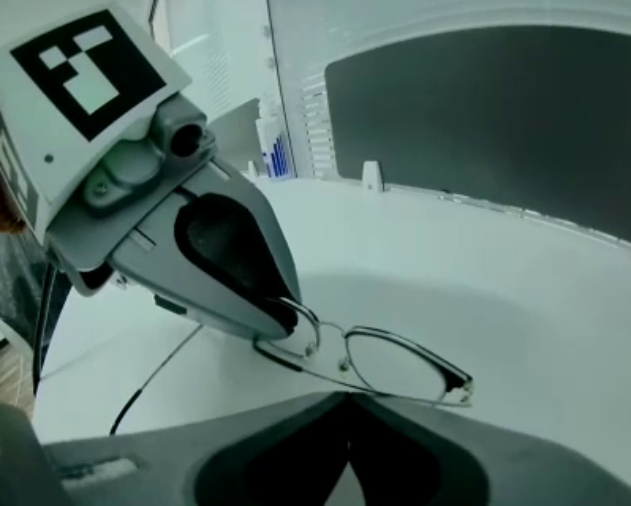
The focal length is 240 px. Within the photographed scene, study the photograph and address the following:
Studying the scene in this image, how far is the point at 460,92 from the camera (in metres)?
0.257

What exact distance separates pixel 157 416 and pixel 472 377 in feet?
0.687

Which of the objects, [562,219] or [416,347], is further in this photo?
[562,219]

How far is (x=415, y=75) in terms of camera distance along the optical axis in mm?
296

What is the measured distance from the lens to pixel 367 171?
0.448 m

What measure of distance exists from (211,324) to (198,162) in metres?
0.092

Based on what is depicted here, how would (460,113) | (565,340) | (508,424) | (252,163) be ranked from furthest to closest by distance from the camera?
(252,163), (460,113), (565,340), (508,424)

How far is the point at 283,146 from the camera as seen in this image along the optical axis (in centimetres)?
66.1

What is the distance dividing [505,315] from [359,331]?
115mm

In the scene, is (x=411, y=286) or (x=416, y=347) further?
(x=411, y=286)

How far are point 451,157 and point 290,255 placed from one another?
11.89 inches

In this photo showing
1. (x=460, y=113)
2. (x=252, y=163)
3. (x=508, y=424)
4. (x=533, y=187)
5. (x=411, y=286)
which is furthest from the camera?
(x=252, y=163)

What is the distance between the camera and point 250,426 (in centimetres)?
6.9

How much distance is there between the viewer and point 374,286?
20.8 centimetres

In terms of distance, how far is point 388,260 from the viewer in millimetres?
240

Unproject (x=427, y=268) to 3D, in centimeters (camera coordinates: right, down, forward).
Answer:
(10.9, 1.4, 21.6)

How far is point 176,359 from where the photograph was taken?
0.177 m

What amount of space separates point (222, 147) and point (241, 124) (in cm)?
27.4

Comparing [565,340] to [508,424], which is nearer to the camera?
[508,424]

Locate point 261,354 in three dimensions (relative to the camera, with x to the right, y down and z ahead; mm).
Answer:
(-41, 74, 166)

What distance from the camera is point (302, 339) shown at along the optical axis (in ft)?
0.565

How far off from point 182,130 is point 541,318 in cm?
26.0

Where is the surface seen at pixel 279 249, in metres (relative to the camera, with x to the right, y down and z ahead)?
(-0.024, -0.003, 0.157)
